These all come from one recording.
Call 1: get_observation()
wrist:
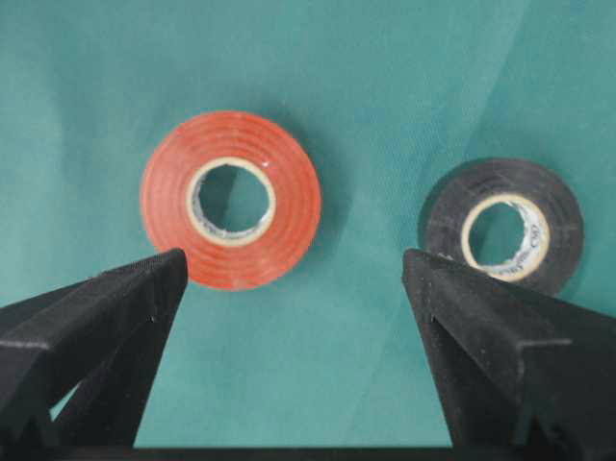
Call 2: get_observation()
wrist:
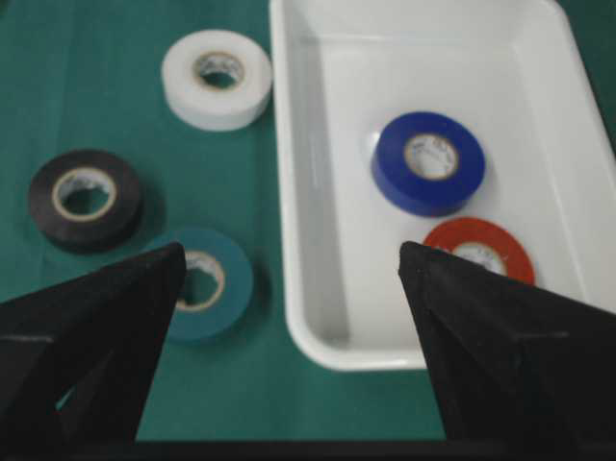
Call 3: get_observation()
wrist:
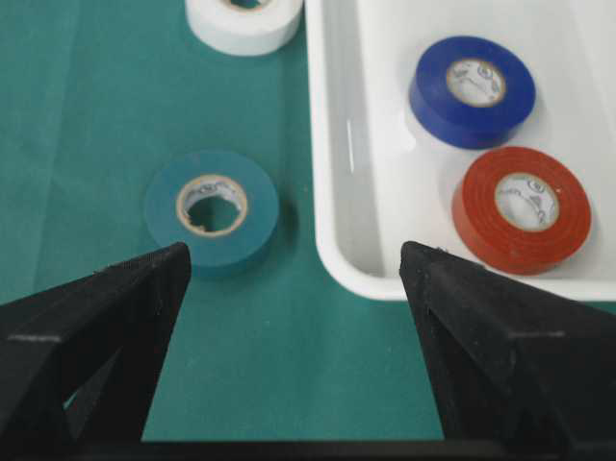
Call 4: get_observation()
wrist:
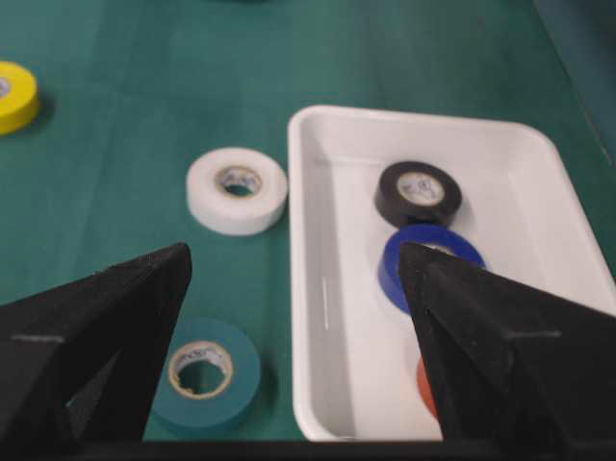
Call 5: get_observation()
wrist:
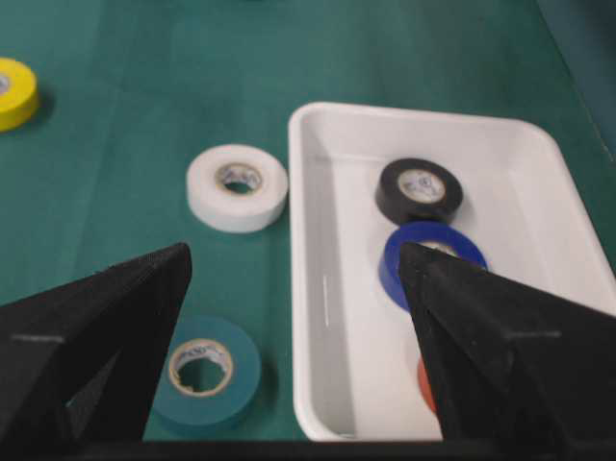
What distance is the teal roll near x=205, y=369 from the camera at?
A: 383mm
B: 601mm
A: 383mm

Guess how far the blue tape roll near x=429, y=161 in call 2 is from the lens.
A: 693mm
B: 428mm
B: 428mm

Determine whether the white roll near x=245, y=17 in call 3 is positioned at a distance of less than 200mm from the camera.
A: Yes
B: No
B: No

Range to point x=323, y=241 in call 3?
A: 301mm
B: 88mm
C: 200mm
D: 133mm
A: 301mm

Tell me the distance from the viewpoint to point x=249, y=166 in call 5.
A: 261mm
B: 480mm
B: 480mm

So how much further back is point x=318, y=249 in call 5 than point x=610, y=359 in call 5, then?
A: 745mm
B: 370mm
B: 370mm

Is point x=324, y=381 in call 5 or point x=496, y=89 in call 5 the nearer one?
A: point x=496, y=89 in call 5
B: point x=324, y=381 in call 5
B: point x=324, y=381 in call 5

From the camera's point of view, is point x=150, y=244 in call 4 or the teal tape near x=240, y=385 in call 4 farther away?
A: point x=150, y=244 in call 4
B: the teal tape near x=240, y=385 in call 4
A: point x=150, y=244 in call 4

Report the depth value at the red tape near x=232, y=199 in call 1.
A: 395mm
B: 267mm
B: 267mm

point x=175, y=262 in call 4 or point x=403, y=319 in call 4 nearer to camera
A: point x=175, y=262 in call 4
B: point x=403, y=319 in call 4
A: point x=175, y=262 in call 4

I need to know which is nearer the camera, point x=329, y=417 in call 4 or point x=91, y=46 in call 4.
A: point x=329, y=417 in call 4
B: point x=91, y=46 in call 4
A: point x=329, y=417 in call 4

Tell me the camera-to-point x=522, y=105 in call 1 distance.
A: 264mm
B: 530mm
A: 264mm

